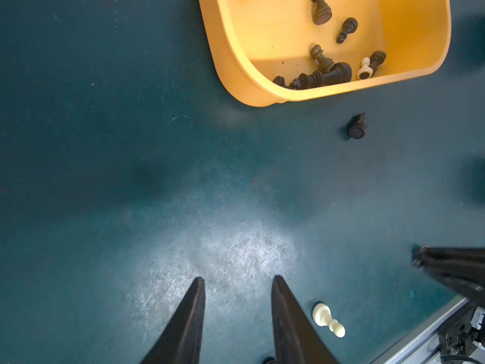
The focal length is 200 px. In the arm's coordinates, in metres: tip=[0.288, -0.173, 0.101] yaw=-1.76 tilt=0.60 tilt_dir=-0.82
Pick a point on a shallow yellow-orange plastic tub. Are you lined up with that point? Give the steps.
Shallow yellow-orange plastic tub: at (263, 34)
Where the gripper would land if it went straight down: (199, 239)
Error right in the picture ≈ 0.060 m
Error up in the picture ≈ 0.178 m
Picture right, in the arm's axes = (cos(yaw), sin(yaw)) = (cos(-1.76), sin(-1.76)) = (-0.188, -0.982)
Picture up, in the arm's axes = (-sin(yaw), cos(yaw)) = (0.982, -0.188)
Move = error right × picture right + error up × picture up = 0.060 × (-0.188, -0.982) + 0.178 × (0.982, -0.188) = (0.164, -0.092) m
New position = tip + move = (0.288, -0.173) + (0.164, -0.092) = (0.452, -0.265) m
Length of the move = √(0.164² + (-0.092)²) = 0.188 m
Lined up (within 0.02 m)? 0.188 ≥ 0.02, so no
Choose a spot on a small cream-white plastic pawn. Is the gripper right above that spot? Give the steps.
Small cream-white plastic pawn: at (322, 312)
Where the gripper would land if it went straight down: (199, 239)
Error right in the picture ≈ 0.132 m
Error up in the picture ≈ -0.087 m
Picture right, in the arm's axes = (cos(yaw), sin(yaw)) = (cos(-1.76), sin(-1.76)) = (-0.188, -0.982)
Picture up, in the arm's axes = (-sin(yaw), cos(yaw)) = (0.982, -0.188)
Move = error right × picture right + error up × picture up = 0.132 × (-0.188, -0.982) + (-0.087) × (0.982, -0.188) = (-0.110, -0.113) m
New position = tip + move = (0.288, -0.173) + (-0.110, -0.113) = (0.178, -0.286) m
Length of the move = √((-0.110)² + (-0.113)²) = 0.158 m
Lined up (within 0.02 m)? 0.158 ≥ 0.02, so no
